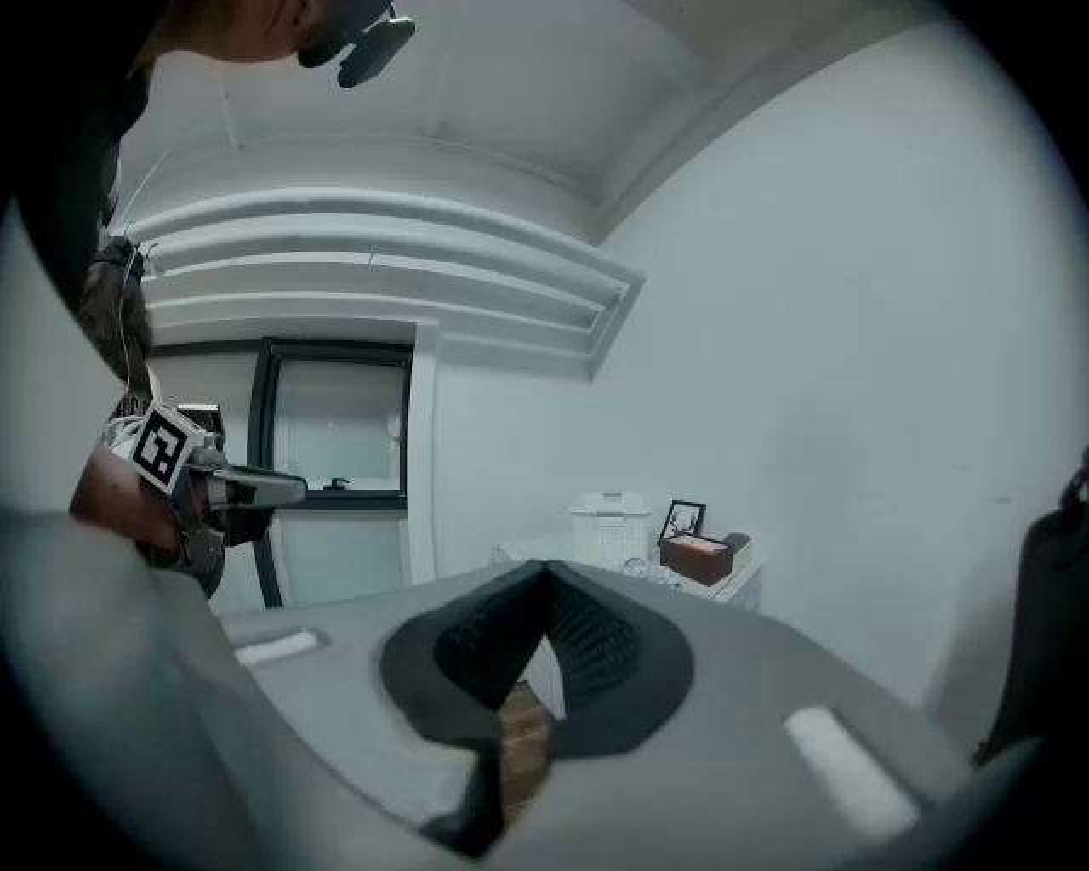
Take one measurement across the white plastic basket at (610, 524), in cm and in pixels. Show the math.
Physical span ≈ 22.2 cm
Edges: (574, 531), (647, 531)
Span in the image = 647 − 574 = 73 px
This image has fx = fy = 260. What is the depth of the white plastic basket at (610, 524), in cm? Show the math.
Distance from the camera = focal length × physical span / span in the image = 260 × 22.2 / 73 = 79.1 cm
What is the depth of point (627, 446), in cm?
132.4
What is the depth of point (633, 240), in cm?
123.1
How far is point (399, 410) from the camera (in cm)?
142.6
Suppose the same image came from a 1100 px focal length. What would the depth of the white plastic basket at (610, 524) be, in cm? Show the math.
Distance from the camera = focal length × physical span / span in the image = 1100 × 22.2 / 73 = 334.5 cm
